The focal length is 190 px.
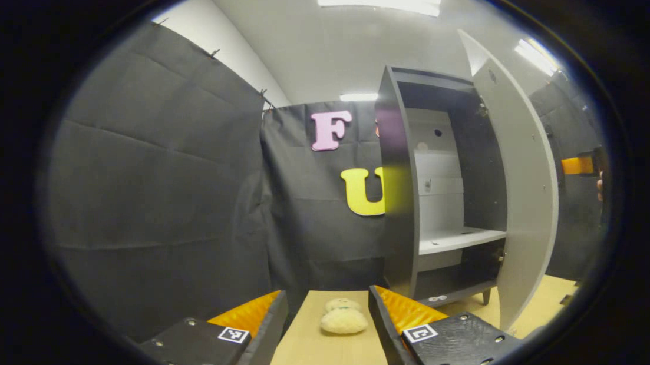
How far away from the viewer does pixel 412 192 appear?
108mm

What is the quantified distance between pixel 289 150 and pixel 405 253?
0.24 m

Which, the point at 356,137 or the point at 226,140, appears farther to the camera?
the point at 356,137

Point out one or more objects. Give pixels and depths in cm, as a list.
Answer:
- dark cabinet (397, 201): 13.7 cm
- cream plush toy (343, 319): 10.3 cm

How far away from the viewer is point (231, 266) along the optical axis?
6.87 inches

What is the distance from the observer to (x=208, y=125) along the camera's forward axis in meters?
0.18

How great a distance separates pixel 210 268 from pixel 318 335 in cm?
13.0

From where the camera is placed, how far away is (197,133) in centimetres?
16.6

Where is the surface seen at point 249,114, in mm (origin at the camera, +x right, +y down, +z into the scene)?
(-121, -127, 270)

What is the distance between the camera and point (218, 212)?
0.596 feet

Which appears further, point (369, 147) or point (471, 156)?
point (369, 147)

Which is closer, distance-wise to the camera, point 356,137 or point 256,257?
point 256,257

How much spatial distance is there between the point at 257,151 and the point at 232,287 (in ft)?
0.72

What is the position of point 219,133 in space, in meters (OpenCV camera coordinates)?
(-0.130, -0.070, 0.200)

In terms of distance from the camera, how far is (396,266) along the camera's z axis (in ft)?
0.42

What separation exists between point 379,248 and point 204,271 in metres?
0.22

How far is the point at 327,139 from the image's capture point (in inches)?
11.70

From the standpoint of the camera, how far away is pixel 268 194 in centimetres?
26.0
